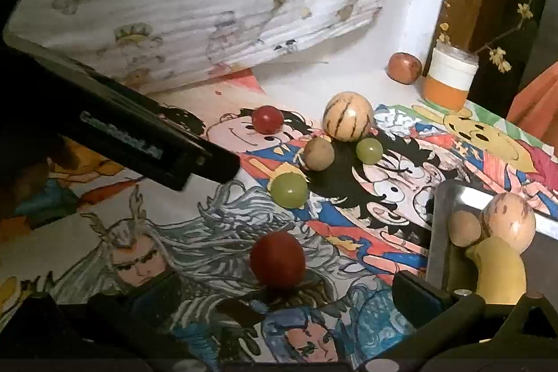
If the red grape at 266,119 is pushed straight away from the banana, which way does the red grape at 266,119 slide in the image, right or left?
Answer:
left
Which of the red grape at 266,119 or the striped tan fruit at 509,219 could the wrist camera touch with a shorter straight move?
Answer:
the striped tan fruit
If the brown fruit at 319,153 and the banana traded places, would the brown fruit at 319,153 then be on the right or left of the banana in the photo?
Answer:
right
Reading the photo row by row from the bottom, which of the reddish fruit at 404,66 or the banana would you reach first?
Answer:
the banana
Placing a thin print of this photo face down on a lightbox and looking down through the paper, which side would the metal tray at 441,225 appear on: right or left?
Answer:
left
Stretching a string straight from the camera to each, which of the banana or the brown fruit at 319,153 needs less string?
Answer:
the banana
